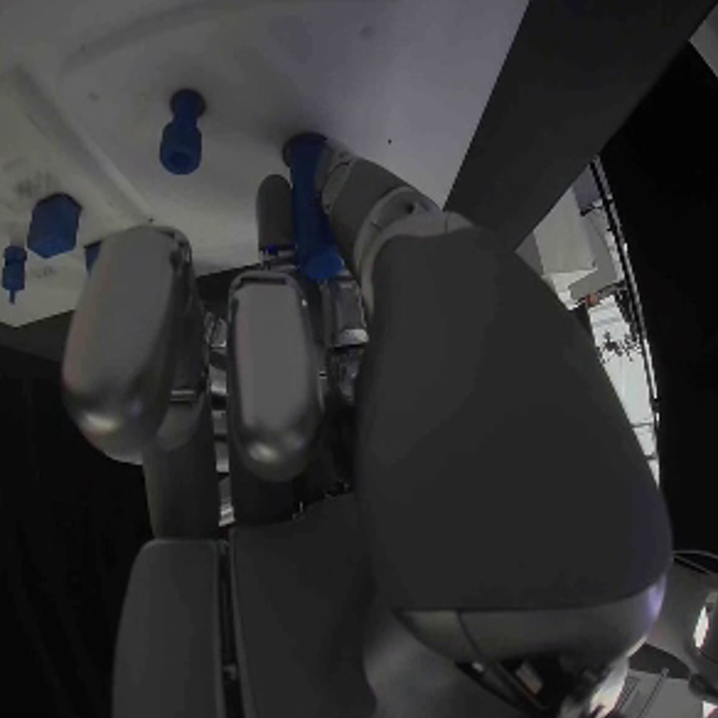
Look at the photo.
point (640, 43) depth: 8.4 centimeters
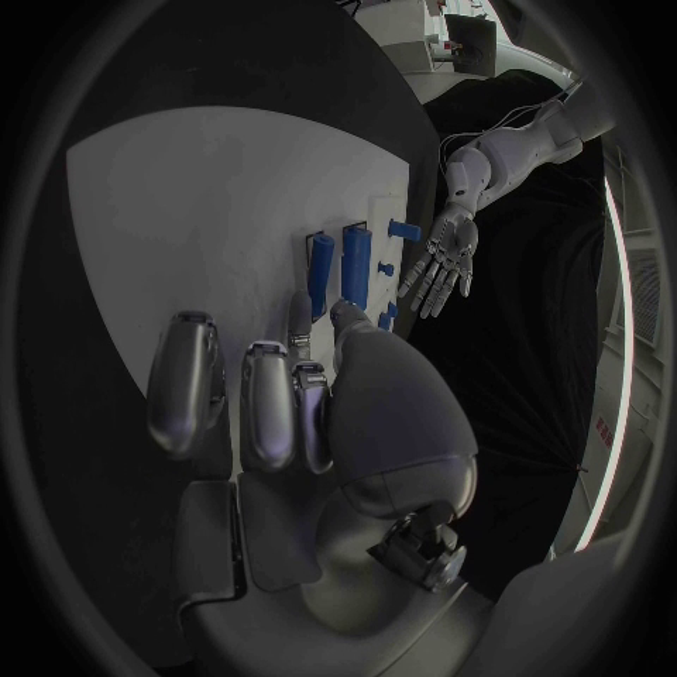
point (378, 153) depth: 16.2 centimeters
